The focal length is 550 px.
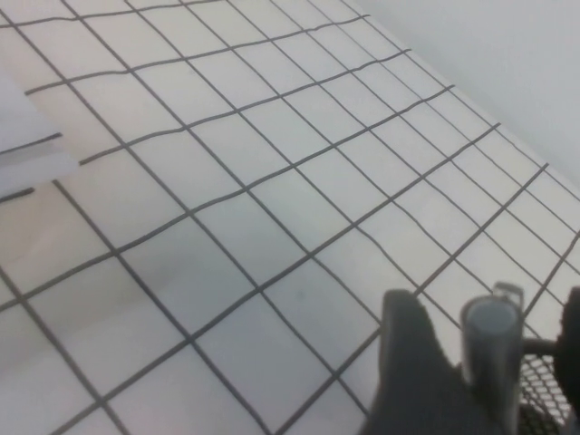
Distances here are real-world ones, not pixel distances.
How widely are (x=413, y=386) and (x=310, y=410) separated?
14.3cm

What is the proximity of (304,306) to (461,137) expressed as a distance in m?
0.22

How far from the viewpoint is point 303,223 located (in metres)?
0.28

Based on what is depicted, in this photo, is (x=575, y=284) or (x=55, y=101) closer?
(x=55, y=101)

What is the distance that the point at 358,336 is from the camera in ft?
0.80

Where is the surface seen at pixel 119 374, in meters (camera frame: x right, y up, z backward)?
(-0.057, -0.053, -0.192)

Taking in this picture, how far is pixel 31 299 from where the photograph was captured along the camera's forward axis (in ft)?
0.65

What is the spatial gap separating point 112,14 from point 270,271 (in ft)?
0.65

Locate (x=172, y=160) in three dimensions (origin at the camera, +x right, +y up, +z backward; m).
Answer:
(-0.054, 0.031, -0.269)

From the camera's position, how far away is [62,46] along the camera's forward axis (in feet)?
0.97

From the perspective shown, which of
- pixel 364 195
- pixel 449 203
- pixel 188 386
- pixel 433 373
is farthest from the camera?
pixel 449 203

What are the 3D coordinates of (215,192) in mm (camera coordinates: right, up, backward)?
(-33, 15, -266)

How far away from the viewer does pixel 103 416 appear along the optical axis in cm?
18.2

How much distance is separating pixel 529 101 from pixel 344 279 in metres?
0.25

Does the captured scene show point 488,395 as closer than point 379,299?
Yes

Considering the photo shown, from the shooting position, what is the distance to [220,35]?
36.3cm

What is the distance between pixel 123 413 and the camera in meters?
0.18

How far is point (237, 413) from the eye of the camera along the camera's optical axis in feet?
0.65

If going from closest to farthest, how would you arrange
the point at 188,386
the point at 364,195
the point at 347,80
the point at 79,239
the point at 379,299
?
the point at 188,386, the point at 79,239, the point at 379,299, the point at 364,195, the point at 347,80

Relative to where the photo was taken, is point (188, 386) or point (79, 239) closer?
point (188, 386)

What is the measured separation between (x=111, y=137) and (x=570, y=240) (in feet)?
0.99

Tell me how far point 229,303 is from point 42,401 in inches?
3.08

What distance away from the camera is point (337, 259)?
0.27 meters
